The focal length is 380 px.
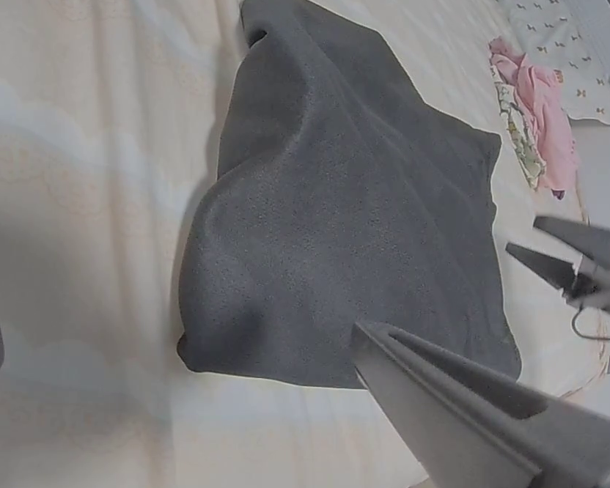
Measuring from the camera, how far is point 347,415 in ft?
0.665

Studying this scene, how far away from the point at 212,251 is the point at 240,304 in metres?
0.022

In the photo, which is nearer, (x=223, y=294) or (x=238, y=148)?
(x=223, y=294)

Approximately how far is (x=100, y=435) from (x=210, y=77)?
0.157 metres

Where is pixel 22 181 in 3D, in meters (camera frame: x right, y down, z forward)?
(-0.089, -0.016, 0.098)

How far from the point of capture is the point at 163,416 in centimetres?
12.9

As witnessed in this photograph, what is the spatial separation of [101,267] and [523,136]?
0.698 m

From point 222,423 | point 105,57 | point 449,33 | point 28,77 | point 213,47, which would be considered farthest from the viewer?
point 449,33

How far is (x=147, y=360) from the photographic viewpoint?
126 millimetres

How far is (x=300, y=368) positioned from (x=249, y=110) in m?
0.114

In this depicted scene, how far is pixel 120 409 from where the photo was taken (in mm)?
117

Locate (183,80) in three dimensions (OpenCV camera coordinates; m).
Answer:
(-0.052, -0.072, 0.153)

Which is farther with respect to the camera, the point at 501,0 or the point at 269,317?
the point at 501,0

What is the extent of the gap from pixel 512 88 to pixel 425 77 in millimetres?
411

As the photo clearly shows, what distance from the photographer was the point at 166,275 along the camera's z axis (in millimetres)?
135

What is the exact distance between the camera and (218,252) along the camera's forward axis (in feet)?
0.446

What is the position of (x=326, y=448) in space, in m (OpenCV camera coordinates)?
(0.015, 0.101, 0.190)

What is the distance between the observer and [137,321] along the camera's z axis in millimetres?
125

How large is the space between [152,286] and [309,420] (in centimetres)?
10.2

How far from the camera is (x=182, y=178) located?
146mm

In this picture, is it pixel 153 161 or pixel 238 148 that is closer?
pixel 153 161

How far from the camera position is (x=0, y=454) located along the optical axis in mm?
86

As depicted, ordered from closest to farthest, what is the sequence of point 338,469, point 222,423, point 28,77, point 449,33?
1. point 28,77
2. point 222,423
3. point 338,469
4. point 449,33
